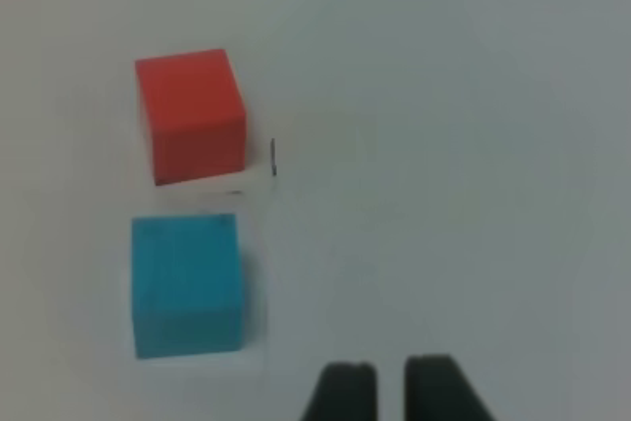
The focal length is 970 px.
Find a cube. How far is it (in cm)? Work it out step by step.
Location: (185, 259)
Opposite edges: (184, 216), (190, 352)
Size in the image = sqrt((190 - 184)^2 + (352 - 216)^2) = 136 px
Real size: about 5.3 cm
Depth = focal length * real size / size in the image = 970 * 5.3 / 136 = 37.8 cm
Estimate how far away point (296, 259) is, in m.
0.412
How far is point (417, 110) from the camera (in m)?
0.475
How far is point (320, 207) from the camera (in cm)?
43.1
